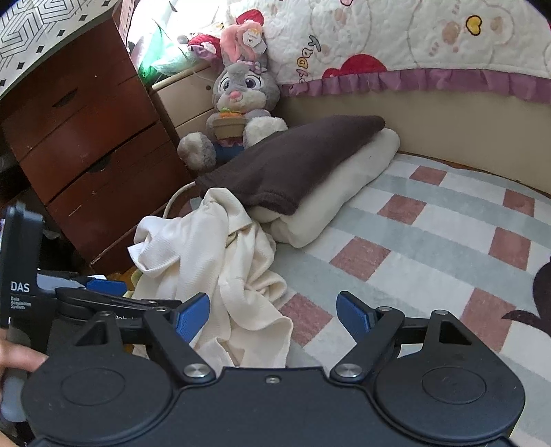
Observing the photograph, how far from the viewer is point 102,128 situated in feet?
1.421

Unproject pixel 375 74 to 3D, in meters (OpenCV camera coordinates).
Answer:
(0.226, -0.360, 0.442)

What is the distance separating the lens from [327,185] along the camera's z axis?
41.4cm

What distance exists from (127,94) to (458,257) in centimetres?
68.5

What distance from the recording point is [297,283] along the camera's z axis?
36.1 centimetres

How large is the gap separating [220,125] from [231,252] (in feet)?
1.591

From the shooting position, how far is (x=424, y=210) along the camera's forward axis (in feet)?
1.217

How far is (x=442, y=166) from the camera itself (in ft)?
1.442

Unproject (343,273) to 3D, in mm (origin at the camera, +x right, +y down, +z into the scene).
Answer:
(98, 48, 344)

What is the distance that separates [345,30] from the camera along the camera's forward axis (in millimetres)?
416

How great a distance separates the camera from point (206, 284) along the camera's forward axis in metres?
0.301

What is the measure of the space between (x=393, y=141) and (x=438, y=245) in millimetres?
308

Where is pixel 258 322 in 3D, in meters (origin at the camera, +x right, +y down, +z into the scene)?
(-0.016, 0.096, 0.286)

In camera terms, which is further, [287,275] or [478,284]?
[287,275]

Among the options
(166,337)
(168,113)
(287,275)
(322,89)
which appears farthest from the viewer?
(168,113)

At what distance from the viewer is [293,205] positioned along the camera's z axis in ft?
1.212

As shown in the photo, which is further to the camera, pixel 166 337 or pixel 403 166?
pixel 403 166

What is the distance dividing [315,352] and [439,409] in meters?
0.253

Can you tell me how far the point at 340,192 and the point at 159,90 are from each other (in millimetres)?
641

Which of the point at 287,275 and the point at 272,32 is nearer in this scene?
the point at 287,275

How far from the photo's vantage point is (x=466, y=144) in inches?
15.19

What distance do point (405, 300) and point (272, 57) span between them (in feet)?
2.402

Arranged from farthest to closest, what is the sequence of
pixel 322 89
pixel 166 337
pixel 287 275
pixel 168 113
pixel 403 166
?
pixel 168 113
pixel 322 89
pixel 403 166
pixel 287 275
pixel 166 337
